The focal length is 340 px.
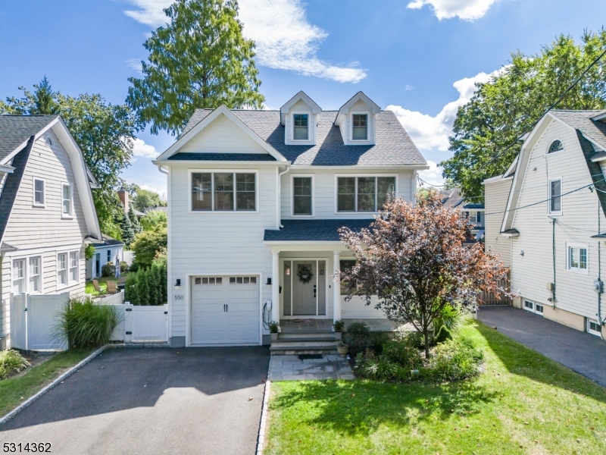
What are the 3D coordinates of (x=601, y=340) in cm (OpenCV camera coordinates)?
(1026, 390, 1177)

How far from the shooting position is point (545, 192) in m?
14.8

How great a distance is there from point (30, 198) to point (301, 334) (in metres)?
10.9

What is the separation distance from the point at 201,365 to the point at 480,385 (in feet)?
24.7

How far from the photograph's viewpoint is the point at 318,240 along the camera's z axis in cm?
1159

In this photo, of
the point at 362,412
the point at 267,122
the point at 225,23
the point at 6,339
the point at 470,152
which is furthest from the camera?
the point at 470,152

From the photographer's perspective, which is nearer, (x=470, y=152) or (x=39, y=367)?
(x=39, y=367)

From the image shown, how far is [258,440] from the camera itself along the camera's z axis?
6.20 meters

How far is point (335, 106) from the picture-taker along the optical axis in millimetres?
18188

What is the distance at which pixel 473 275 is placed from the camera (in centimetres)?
864

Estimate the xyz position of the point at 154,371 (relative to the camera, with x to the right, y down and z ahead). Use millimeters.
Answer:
(-4204, 4054, 9656)

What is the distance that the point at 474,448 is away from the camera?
5.87 m

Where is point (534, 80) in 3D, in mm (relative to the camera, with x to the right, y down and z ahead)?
(15039, -9526, 22219)

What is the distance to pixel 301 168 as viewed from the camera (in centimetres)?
1302

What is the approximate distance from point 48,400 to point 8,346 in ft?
15.6

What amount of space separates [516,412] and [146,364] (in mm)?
9553

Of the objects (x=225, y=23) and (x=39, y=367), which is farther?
(x=225, y=23)

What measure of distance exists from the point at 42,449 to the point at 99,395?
2.05m

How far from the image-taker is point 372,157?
1352 cm

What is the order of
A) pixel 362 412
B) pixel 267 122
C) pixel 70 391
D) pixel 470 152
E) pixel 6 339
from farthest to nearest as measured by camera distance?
1. pixel 470 152
2. pixel 267 122
3. pixel 6 339
4. pixel 70 391
5. pixel 362 412

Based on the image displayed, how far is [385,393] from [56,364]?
923cm

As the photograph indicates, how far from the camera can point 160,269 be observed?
1728cm

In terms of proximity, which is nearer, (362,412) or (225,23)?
(362,412)
